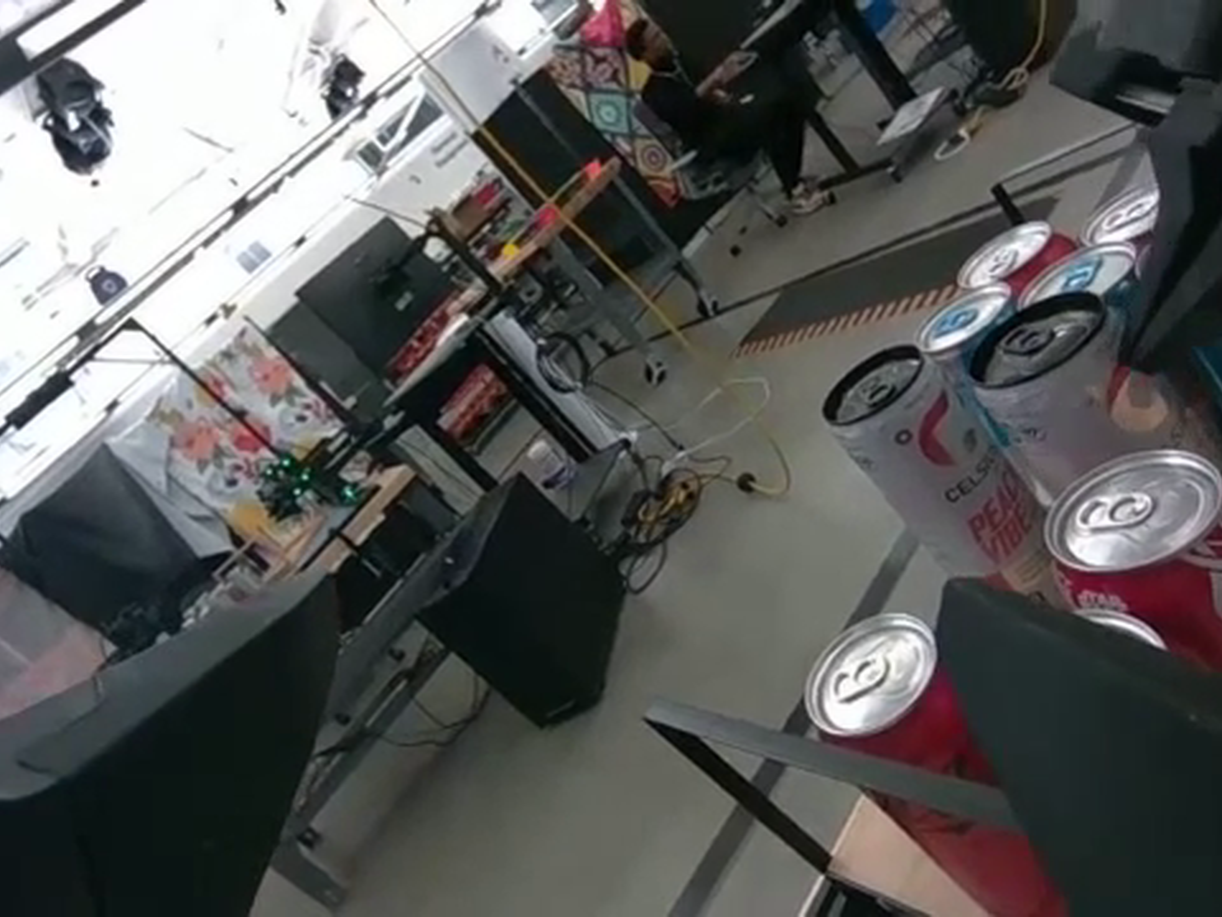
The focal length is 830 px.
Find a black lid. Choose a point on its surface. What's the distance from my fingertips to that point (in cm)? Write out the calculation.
Where the fingertips would meet: pixel (643, 610), depth ~ 11.0 cm
Black lid: pixel (879, 380), depth ~ 39.2 cm
Ahead = object depth - fingertip depth = 39.2 - 11.0 = 28.2 cm
Right of the fingertips ~ 13.9 cm
Down from the fingertips ~ -6.0 cm
Straight-line distance = sqrt(ahead**2 + right**2 + down**2) = sqrt(28.2**2 + 13.9**2 + (-6.0)**2) = 32.0 cm
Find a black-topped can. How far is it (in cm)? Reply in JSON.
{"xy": [1083, 411], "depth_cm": 31.5}
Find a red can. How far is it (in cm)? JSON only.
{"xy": [879, 699], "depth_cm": 29.0}
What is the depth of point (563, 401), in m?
3.583
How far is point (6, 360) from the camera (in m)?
3.805
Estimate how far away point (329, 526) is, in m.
2.843
